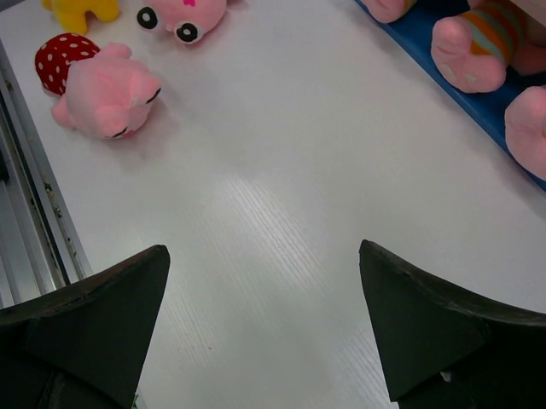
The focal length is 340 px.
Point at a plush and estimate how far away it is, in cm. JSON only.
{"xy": [188, 19], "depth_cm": 45.8}
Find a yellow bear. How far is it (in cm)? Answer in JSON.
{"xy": [74, 25], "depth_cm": 51.9}
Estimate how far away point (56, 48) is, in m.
0.418
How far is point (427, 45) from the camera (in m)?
0.434
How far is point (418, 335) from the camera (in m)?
0.087
